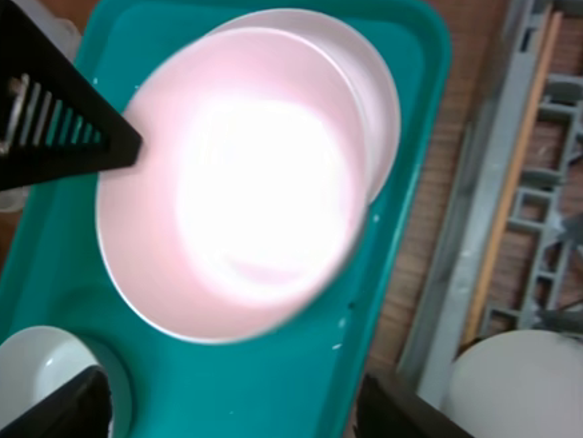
Projected onto the approach axis, the distance from the fingertips to the pink plate at (231, 212) comes to 126 millimeters.
Measured sideways from the fingers, the position of the teal tray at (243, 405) is 7 millimeters to the right.
To line the gripper up with the teal tray in its own frame, it must move 165 millimeters down.
Only counting the approach direction, the teal tray is forward of the fingertip plane by 154 millimeters.
